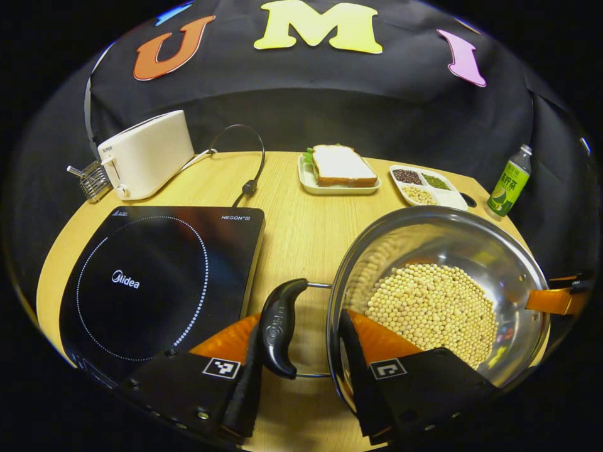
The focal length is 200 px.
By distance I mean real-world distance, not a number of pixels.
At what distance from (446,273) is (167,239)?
1.043 feet

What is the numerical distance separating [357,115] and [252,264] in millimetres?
508

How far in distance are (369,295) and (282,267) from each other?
0.102 m

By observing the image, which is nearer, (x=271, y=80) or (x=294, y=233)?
(x=294, y=233)

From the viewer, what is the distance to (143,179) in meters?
0.281

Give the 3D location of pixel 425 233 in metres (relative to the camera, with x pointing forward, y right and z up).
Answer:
(0.185, 0.132, -0.008)

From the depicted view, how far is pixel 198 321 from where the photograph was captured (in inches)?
4.77

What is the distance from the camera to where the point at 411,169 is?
1.179 feet

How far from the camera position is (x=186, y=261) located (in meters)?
0.165

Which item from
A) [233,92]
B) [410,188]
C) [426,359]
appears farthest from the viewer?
[233,92]

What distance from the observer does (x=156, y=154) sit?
0.949 ft

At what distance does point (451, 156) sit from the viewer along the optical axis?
0.482 metres

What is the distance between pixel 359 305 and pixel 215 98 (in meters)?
0.617

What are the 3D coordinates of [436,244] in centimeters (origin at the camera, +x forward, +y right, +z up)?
(19.2, 15.5, -2.4)

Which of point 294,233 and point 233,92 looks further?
point 233,92

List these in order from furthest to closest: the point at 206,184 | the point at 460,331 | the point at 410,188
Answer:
the point at 206,184 > the point at 410,188 > the point at 460,331

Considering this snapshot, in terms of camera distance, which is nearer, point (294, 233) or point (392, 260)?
point (392, 260)

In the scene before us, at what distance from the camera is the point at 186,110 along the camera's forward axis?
0.423 m

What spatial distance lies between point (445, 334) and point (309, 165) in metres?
0.394

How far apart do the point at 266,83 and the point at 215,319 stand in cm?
56.7

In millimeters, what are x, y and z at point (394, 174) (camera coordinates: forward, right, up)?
(345, 177, 113)

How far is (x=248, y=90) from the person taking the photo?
15.82 inches

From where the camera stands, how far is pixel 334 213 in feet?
0.984
